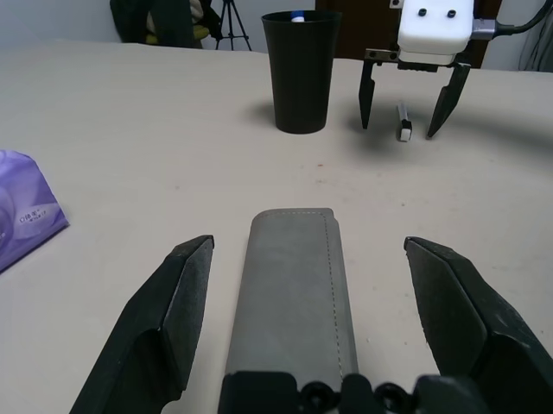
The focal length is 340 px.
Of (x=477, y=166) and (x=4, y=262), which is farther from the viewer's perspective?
(x=477, y=166)

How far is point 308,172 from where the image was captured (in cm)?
31.8

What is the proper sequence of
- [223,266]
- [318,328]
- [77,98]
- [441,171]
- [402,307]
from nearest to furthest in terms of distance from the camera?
[318,328] < [402,307] < [223,266] < [441,171] < [77,98]

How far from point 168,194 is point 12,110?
0.372 metres

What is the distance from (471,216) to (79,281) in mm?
281

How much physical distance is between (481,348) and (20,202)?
0.267 metres

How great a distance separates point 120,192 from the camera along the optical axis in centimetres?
30.1

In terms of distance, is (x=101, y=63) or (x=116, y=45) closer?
(x=101, y=63)

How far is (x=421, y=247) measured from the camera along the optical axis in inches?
4.21

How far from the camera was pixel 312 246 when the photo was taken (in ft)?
0.647

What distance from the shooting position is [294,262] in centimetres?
18.8

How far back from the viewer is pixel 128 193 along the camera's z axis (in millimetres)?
300

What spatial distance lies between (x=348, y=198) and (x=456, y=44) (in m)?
0.136

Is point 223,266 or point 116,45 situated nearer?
point 223,266

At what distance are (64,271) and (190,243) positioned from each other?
0.169 meters

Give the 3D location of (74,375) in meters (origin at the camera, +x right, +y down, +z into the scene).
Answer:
(-0.101, 0.083, 0.168)

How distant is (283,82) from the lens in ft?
1.154

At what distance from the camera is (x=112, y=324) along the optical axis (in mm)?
192

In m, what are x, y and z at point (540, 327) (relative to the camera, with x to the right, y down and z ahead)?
(0.140, 0.062, 0.178)

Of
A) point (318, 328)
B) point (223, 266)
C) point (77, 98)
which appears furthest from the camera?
point (77, 98)

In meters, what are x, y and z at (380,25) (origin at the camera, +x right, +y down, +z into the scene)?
(0.533, -0.947, 1.705)

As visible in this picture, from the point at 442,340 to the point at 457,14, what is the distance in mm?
244

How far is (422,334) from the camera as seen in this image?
0.178 metres
